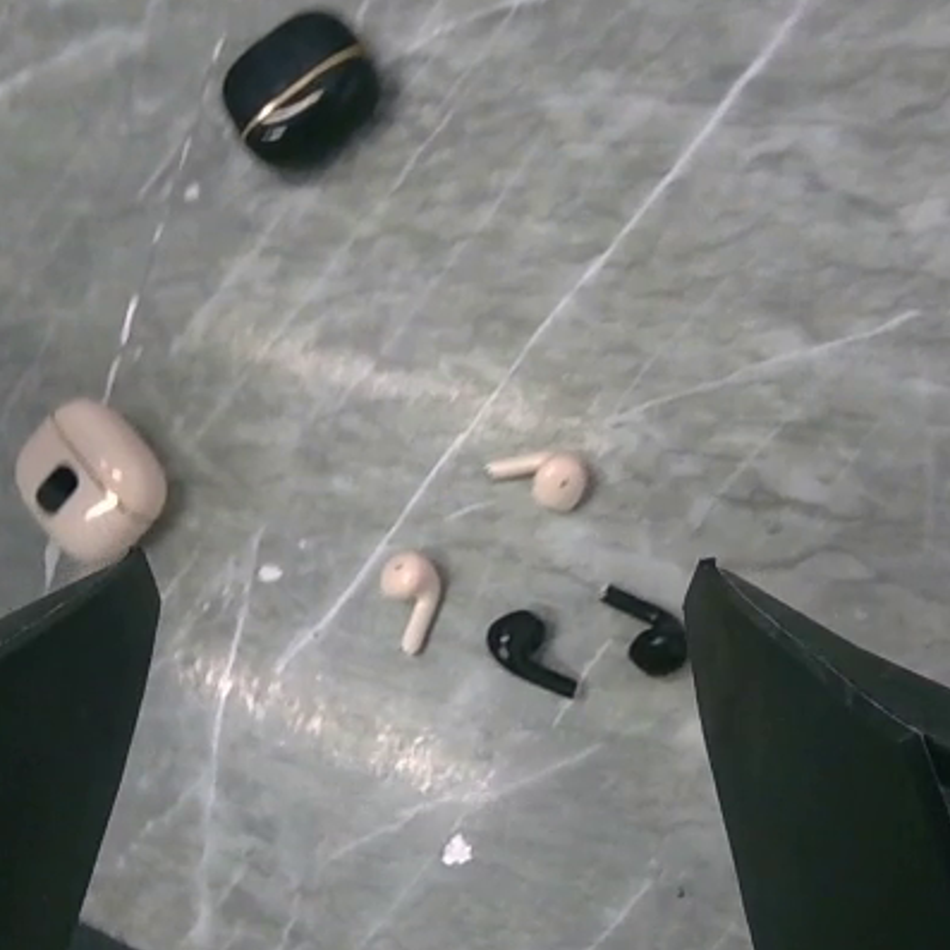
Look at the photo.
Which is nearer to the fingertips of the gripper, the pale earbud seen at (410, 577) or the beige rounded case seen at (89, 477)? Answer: the pale earbud
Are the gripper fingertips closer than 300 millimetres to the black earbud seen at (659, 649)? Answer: yes
